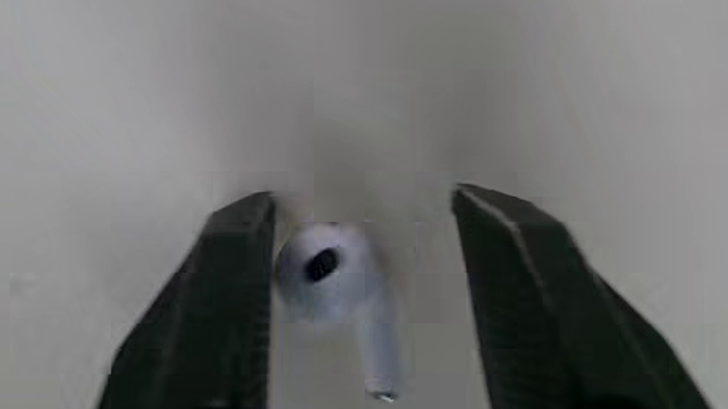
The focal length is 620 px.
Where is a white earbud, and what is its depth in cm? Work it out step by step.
Pixel: (330, 279)
Opposite edges: (306, 227), (386, 400)
Apparent size = √((386 − 306)² + (400 − 227)²) = 191 px
Real size ≈ 3.2 cm
Distance = focal length × real size / apparent size = 620 × 3.2 / 191 = 10.4 cm
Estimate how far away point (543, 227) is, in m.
0.075
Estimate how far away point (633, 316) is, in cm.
6.7
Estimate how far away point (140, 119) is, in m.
0.097
